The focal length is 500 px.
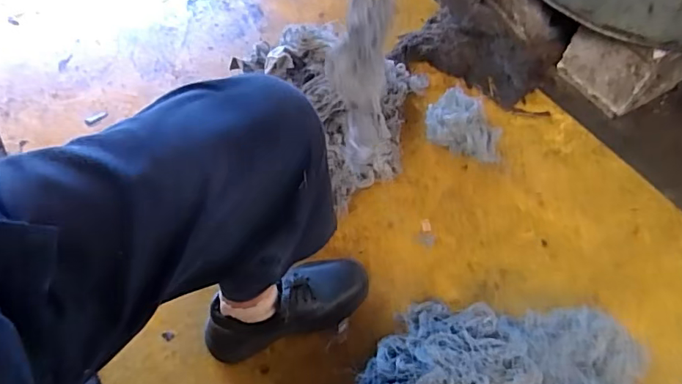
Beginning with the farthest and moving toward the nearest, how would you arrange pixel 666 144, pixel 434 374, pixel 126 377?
pixel 666 144, pixel 126 377, pixel 434 374

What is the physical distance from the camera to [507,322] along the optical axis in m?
0.782

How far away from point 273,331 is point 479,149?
524mm

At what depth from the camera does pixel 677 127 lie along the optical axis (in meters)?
1.014

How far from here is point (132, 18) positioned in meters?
1.183

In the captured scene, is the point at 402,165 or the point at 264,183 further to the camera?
the point at 402,165

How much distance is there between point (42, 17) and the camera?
1.160m

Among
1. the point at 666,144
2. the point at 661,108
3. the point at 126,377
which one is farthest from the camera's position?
the point at 661,108

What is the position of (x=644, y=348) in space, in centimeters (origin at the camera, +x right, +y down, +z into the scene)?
(48.7, 25.1, 80.8)

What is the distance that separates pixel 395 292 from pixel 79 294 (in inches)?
22.15

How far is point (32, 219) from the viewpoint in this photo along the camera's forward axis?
384 mm

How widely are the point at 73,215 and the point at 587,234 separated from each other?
857mm

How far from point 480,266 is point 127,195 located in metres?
0.658

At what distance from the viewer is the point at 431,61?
3.604 ft

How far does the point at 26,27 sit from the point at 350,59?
0.873 meters

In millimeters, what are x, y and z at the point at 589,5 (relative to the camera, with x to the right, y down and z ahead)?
(462, -346, 933)

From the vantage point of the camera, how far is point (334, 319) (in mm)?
791

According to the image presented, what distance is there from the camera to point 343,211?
917 mm

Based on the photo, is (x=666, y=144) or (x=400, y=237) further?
(x=666, y=144)

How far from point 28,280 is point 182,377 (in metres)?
0.437

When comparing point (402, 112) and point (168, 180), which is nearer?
point (168, 180)

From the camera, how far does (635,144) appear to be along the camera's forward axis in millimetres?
1052

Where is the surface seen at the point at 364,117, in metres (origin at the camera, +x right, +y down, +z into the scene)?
(0.033, -0.107, 0.722)
